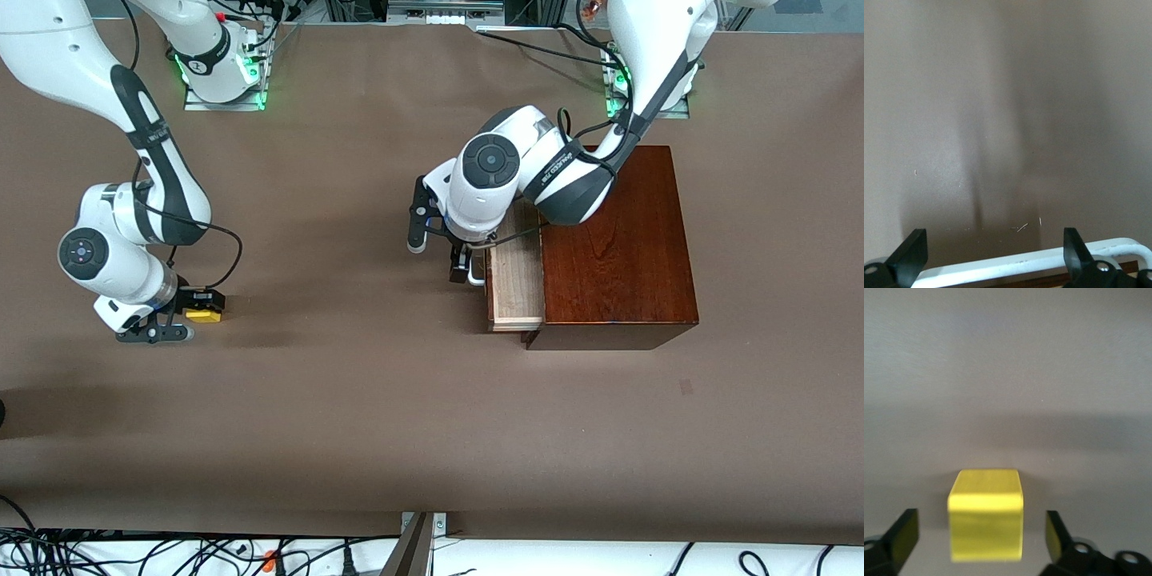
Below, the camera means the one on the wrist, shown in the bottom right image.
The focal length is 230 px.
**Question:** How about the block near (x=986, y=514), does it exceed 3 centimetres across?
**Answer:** Yes

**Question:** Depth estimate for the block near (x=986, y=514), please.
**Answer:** 15.4 centimetres

